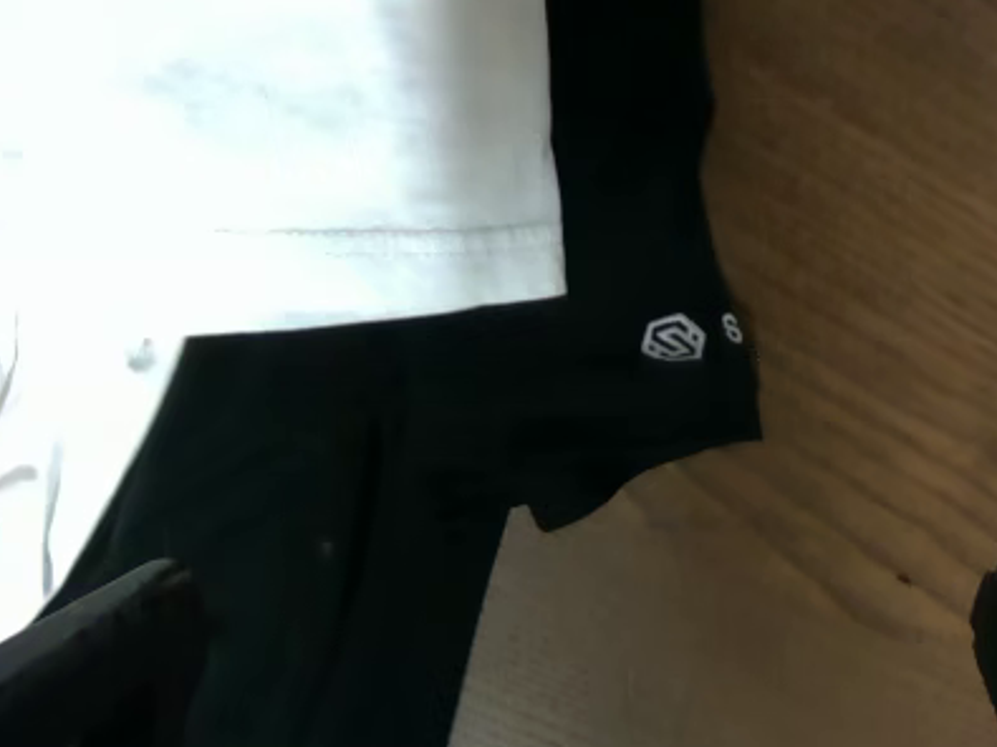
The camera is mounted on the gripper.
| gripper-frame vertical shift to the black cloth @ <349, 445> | 0.060 m down |
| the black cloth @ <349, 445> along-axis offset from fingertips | 0.115 m |
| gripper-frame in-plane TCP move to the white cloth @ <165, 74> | 0.107 m to the left / 0.036 m up |
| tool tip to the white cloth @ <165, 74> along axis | 0.138 m |
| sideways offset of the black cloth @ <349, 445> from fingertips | 0.067 m to the left |
